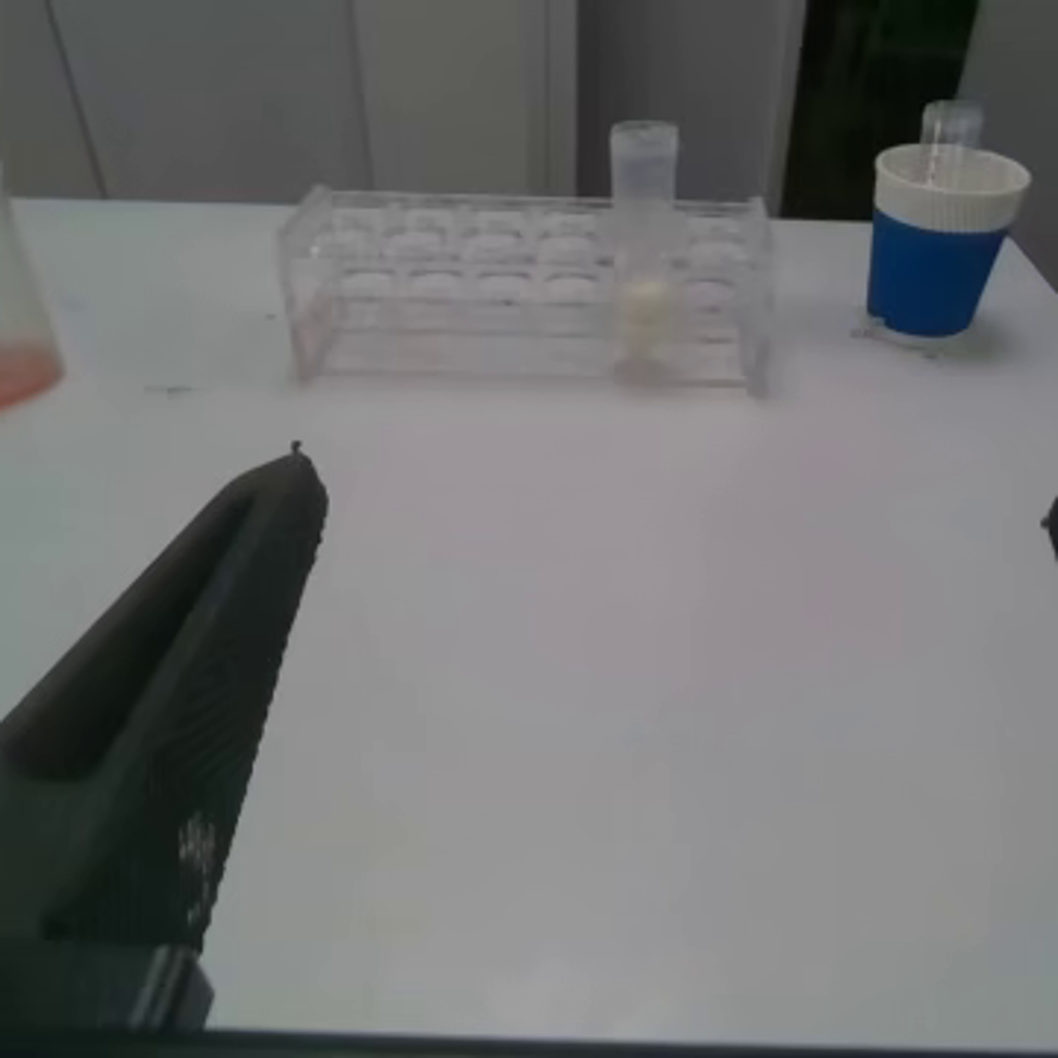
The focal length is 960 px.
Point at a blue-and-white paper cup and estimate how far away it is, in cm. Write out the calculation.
Location: (944, 216)
Endpoints: (942, 336), (955, 148)
Apparent size = sqrt((955 - 942)**2 + (336 - 148)**2) = 188 px
Physical size ~ 9.8 cm
Depth = focal length * physical size / apparent size = 960 * 9.8 / 188 = 50.0 cm
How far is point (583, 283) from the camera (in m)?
0.48
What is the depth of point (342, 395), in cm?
47.6
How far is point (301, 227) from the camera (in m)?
0.47
